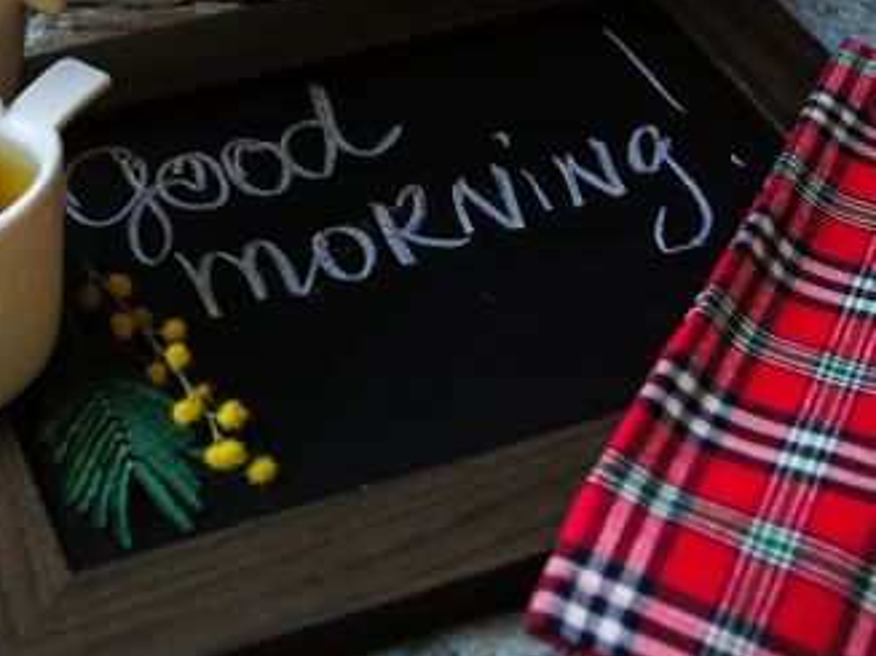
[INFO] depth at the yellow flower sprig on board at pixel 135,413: 27.4 inches
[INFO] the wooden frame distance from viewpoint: 26.0 inches
